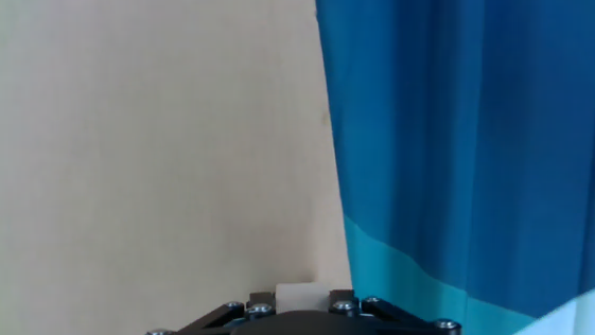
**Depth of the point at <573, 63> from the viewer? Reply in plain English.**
The camera sees the point at <573, 63> at a depth of 33.9 centimetres.

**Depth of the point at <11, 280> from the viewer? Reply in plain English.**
The camera sees the point at <11, 280> at a depth of 32.6 centimetres.

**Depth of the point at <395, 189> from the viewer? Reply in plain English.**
The camera sees the point at <395, 189> at a depth of 33.6 centimetres.

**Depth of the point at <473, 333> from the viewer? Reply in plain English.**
The camera sees the point at <473, 333> at a depth of 33.5 centimetres.

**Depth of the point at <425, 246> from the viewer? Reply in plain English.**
The camera sees the point at <425, 246> at a depth of 33.0 centimetres.

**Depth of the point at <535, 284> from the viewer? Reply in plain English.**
The camera sees the point at <535, 284> at a depth of 33.7 centimetres.

